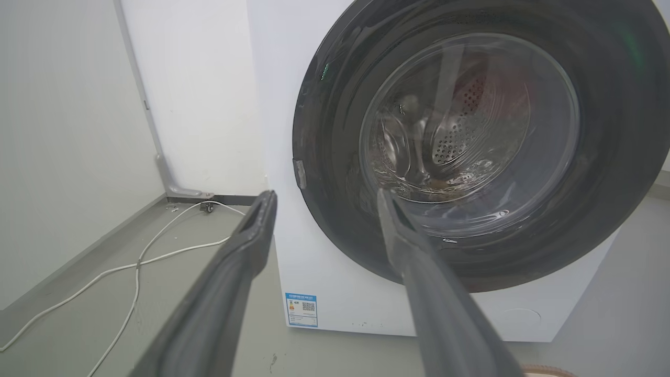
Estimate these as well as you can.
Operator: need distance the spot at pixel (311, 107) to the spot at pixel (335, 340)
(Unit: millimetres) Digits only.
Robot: 547
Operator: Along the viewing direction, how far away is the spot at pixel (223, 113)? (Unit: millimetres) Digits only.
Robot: 981
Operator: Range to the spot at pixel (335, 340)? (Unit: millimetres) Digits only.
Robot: 603
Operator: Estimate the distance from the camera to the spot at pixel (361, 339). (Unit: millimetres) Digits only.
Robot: 603
